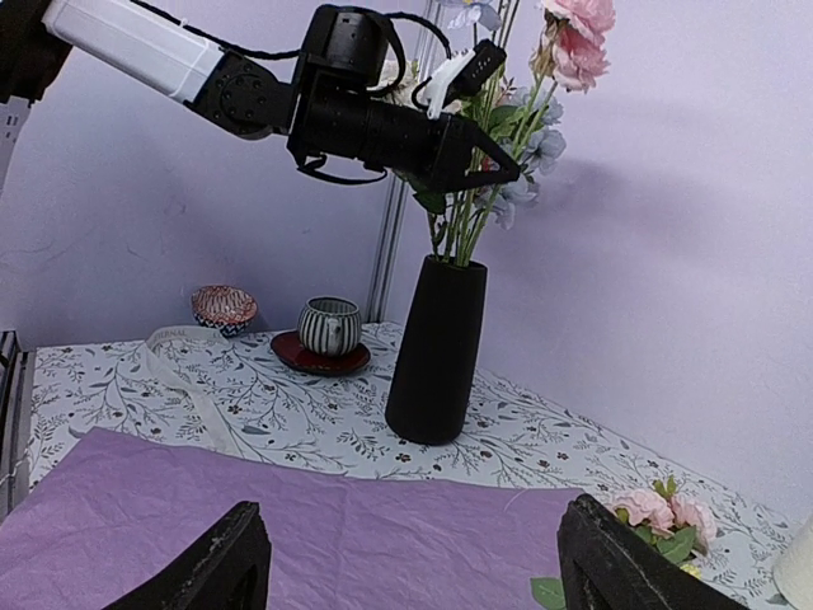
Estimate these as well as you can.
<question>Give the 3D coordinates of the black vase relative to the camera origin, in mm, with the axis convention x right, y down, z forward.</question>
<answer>(22, 116, 477)</answer>
